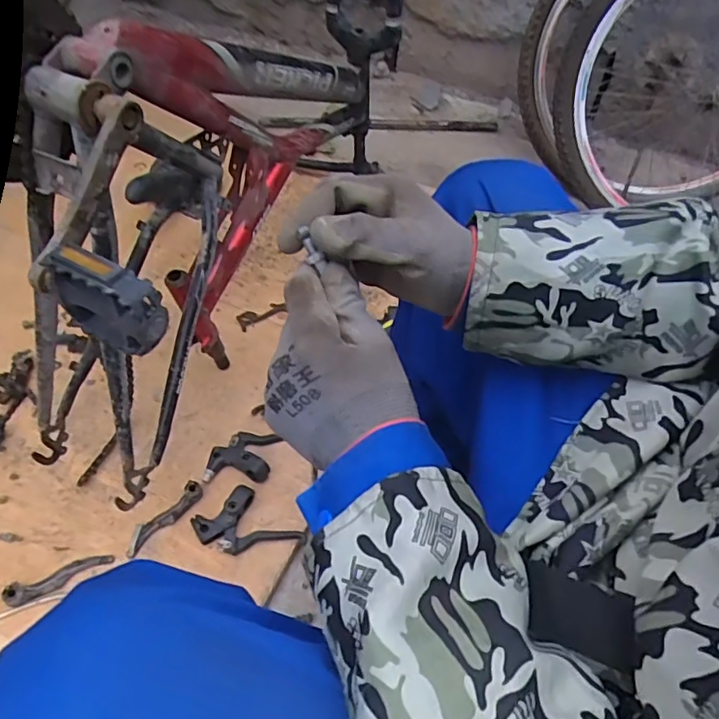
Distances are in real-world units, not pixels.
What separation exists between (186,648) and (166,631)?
0.01 metres

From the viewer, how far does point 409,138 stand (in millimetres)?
1529

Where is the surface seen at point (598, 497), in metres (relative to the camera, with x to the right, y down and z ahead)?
(0.155, 0.090, 0.364)

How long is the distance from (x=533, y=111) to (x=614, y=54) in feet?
0.92

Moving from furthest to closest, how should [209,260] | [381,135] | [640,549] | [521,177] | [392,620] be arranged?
[381,135] > [209,260] > [521,177] > [640,549] > [392,620]

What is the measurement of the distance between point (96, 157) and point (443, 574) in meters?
0.42

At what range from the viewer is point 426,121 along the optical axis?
155.3cm

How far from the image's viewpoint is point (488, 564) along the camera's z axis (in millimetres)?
273

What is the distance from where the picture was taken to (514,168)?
50.6cm

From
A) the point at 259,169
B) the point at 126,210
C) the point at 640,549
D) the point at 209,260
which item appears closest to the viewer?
the point at 640,549

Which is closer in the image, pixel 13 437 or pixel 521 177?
pixel 521 177

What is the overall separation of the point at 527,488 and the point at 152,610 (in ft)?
1.03

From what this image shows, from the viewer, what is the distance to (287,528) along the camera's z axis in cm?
75.8

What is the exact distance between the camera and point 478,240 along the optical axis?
37.2 centimetres

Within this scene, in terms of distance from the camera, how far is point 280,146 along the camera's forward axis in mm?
822

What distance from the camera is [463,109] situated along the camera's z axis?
160.7 centimetres

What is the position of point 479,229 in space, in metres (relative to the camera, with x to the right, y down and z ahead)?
(0.081, -0.088, 0.379)

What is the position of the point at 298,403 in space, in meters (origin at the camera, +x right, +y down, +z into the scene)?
(-0.036, 0.026, 0.330)

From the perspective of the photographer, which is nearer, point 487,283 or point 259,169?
point 487,283

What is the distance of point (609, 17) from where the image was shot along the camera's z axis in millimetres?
1151

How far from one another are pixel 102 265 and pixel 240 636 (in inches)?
10.87

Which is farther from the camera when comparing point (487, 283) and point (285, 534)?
point (285, 534)

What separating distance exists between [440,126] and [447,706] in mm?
1549
